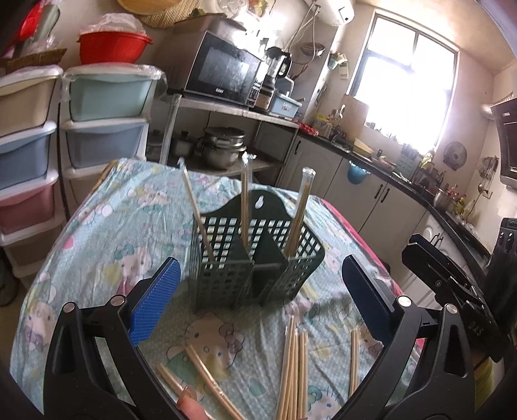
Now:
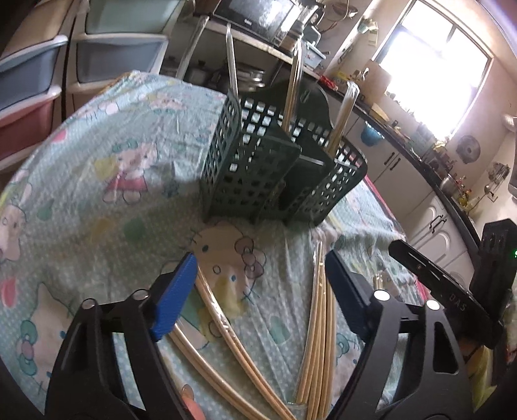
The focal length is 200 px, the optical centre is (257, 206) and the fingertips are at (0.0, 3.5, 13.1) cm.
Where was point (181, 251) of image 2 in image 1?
[179, 338]
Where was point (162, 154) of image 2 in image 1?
[155, 258]
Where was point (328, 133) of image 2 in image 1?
[289, 223]
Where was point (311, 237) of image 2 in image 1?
[284, 313]
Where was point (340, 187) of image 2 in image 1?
[302, 273]
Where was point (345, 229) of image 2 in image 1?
[320, 296]
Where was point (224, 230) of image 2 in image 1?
[209, 320]
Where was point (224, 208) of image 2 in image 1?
[208, 302]
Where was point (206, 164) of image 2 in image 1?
[190, 265]
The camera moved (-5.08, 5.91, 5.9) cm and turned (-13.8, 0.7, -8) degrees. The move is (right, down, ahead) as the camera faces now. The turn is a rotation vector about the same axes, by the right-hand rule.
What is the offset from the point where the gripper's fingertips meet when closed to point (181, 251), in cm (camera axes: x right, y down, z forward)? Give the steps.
In image 1: (179, 338)
Lens distortion: too large to triangulate
Estimated depth ≈ 16.9 cm
Right of the camera ≈ -6.9 cm
Down from the camera ≈ 4.1 cm
From the fingertips = (right, down, depth) - fingertips = (-6.9, 4.1, 16.9) - (0.0, 3.5, 13.1) = (-6.9, 0.6, 3.8) cm
Between the fingers? no
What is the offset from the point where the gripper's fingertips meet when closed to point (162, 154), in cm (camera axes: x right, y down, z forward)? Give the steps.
In image 1: (155, 258)
Lens distortion: too large to triangulate
Estimated depth ≈ 23.9 cm
Right of the camera ≈ -12.7 cm
Down from the camera ≈ -7.0 cm
From the fingertips = (right, down, depth) - fingertips = (-12.7, -7.0, 23.9) - (0.0, 3.5, 13.1) = (-12.7, -10.5, 10.8) cm
Between the fingers? no
